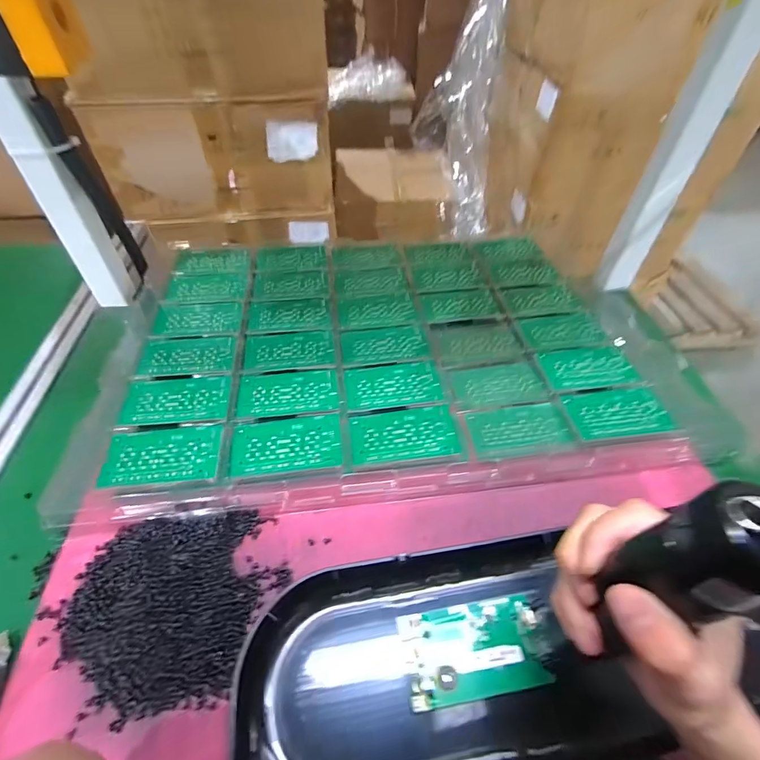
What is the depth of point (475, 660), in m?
0.31
